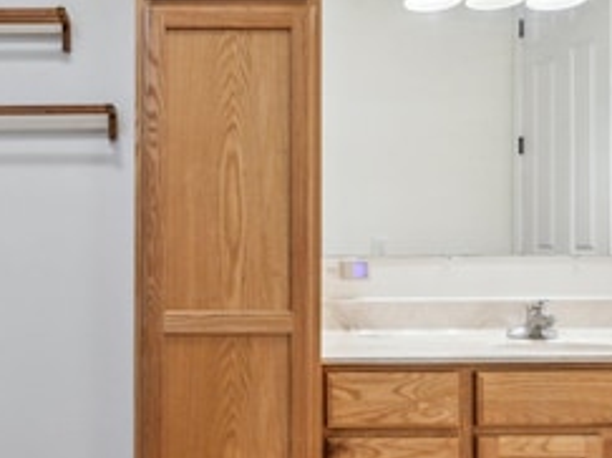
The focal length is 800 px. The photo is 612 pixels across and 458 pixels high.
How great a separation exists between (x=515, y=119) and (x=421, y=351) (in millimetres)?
900

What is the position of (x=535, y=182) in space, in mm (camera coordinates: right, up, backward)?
(700, 144, -2730)

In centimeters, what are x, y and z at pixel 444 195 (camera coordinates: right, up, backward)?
(42, 11, -268)

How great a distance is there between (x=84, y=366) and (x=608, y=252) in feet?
5.61

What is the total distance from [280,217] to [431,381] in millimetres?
579

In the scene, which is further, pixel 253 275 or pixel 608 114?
pixel 608 114

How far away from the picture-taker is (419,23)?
8.72 ft

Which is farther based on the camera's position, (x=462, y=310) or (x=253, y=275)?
(x=462, y=310)

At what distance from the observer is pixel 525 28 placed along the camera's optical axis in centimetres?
270

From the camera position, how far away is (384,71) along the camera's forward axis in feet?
8.68

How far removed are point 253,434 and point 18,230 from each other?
1.04 m

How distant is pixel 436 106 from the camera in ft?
8.76

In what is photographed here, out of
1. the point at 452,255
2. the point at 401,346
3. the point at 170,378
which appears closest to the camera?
the point at 170,378

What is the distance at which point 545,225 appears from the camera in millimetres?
2743

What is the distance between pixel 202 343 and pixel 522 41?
148cm

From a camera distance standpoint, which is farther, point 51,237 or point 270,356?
point 51,237

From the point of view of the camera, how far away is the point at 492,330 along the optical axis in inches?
105

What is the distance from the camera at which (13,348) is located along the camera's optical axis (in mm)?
2405

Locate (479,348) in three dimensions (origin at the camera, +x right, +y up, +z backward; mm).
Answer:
(446, -323, -2262)

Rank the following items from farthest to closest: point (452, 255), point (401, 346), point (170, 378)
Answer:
point (452, 255) → point (401, 346) → point (170, 378)

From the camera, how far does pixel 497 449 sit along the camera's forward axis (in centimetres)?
213

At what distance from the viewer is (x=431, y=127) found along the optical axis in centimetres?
267

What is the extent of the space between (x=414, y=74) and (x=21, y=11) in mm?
1250
